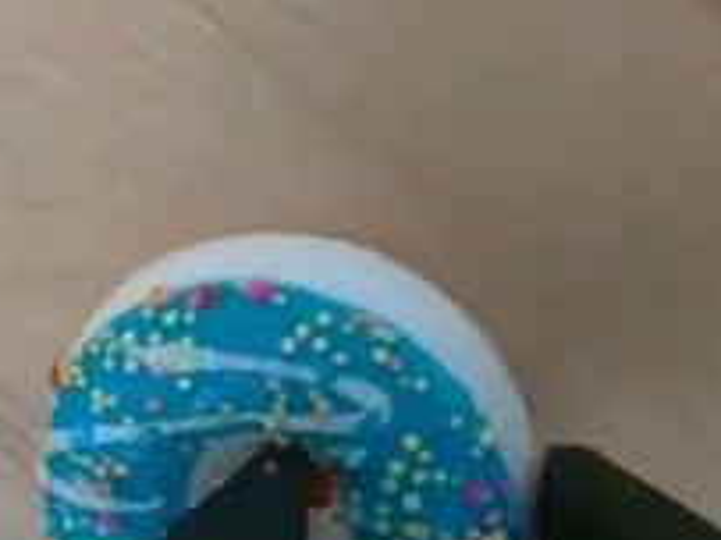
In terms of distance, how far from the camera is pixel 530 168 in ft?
0.37

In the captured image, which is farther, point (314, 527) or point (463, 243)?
point (463, 243)

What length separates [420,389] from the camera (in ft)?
0.31

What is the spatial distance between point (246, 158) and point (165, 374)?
0.03m

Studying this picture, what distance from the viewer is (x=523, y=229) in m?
0.12

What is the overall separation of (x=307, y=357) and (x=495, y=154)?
32 mm

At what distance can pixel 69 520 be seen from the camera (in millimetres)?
100

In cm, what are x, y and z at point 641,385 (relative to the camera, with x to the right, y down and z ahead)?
(2.9, 1.2, 12.0)

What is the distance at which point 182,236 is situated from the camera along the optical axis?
119 mm

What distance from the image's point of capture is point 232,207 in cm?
11.8

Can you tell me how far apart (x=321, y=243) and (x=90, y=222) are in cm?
2.8

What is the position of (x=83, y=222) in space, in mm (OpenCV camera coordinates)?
(-29, -5, 119)

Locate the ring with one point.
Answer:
(438, 509)

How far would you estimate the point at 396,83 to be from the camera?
11.2cm

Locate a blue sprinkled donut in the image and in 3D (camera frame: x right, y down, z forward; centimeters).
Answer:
(268,420), at (-0.8, 1.3, 9.5)

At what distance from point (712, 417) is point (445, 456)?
0.04 m

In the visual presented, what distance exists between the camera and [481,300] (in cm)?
11.8
